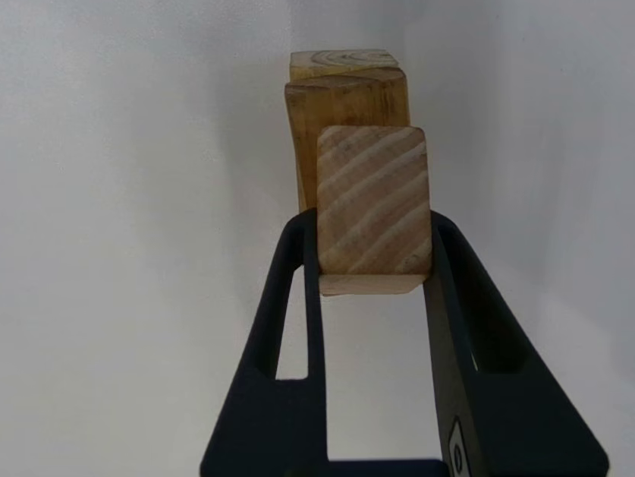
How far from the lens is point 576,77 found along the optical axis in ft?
0.511

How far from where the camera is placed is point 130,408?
0.225m

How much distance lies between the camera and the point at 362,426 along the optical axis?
0.773 ft

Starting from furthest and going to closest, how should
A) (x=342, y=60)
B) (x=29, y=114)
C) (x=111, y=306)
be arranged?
(x=111, y=306) > (x=29, y=114) > (x=342, y=60)

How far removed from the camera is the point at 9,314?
0.197m

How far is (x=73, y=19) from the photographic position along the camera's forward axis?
0.477 ft

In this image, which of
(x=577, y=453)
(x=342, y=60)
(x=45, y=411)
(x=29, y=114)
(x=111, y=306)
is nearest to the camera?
(x=577, y=453)

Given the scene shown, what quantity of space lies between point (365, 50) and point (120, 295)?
0.426 ft

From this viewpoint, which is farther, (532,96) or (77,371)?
(77,371)

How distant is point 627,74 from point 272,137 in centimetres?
11.8

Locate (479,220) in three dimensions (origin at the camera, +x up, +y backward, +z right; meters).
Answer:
(0.007, -0.181, 0.061)

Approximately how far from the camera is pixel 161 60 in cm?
15.1

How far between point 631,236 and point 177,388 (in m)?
0.200

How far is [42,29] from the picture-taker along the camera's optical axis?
147mm

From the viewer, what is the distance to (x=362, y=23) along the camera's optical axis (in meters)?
0.147

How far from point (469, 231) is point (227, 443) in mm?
137

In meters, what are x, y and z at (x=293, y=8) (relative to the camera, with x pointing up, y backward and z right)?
(0.067, -0.145, -0.007)

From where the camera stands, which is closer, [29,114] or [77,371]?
[29,114]

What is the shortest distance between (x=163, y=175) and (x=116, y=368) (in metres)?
0.095

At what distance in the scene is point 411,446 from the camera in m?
0.245

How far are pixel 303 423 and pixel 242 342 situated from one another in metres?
0.139

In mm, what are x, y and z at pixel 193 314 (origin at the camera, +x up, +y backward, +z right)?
(-31, -199, -50)

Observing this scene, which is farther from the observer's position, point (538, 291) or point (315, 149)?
point (538, 291)
